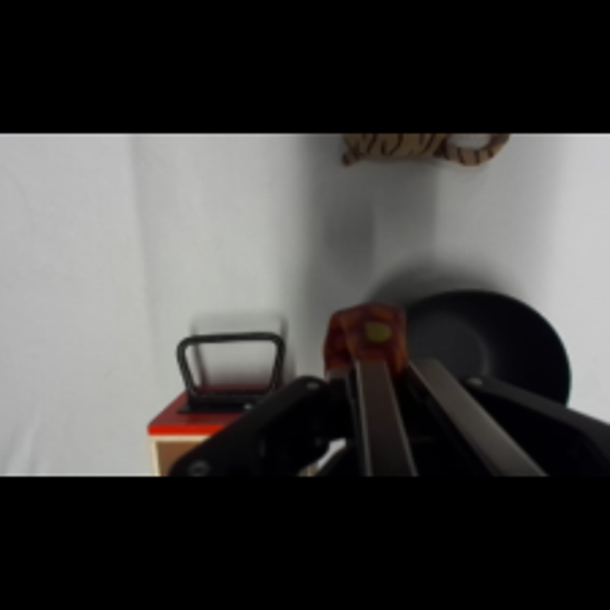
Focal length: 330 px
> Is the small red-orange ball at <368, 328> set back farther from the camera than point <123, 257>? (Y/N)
N
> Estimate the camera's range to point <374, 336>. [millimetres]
Approximately 136 millimetres
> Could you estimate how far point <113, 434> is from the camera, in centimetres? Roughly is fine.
Approximately 37 centimetres
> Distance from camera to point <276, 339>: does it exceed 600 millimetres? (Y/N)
N
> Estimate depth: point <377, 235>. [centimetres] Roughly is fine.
Approximately 32 centimetres
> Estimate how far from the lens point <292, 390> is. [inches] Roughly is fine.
Approximately 4 inches
